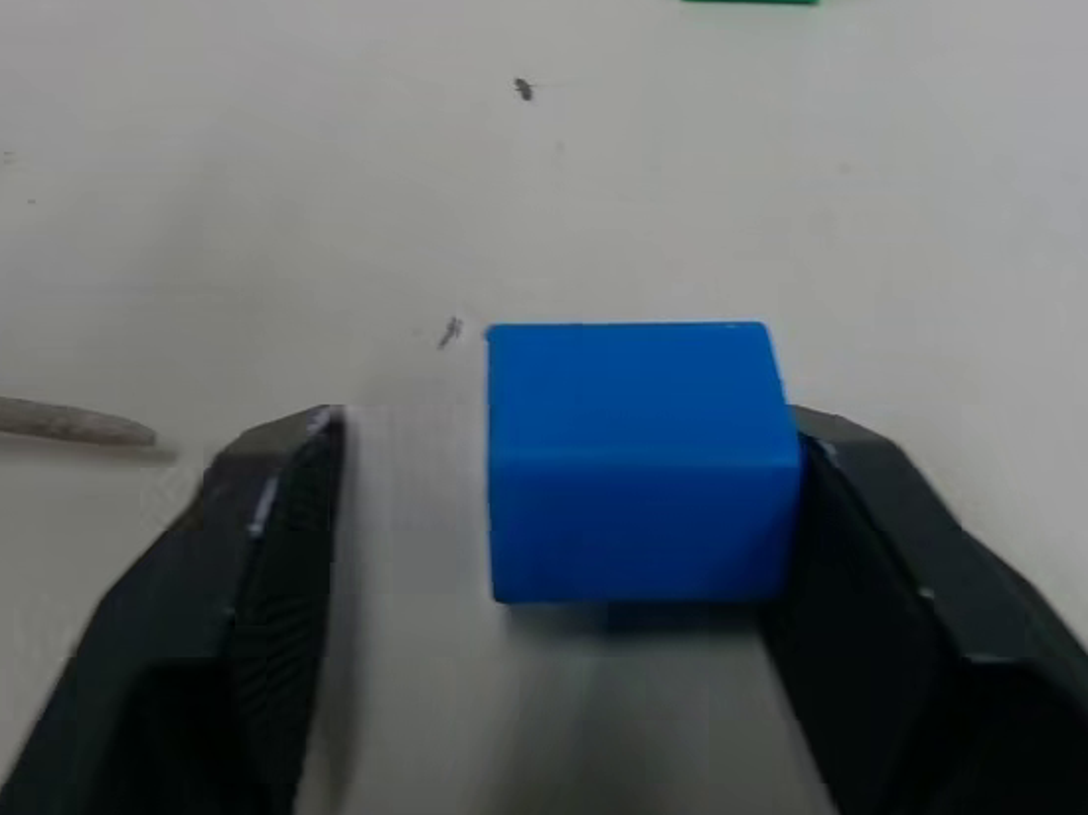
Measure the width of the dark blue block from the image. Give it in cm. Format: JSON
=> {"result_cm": 3.0}
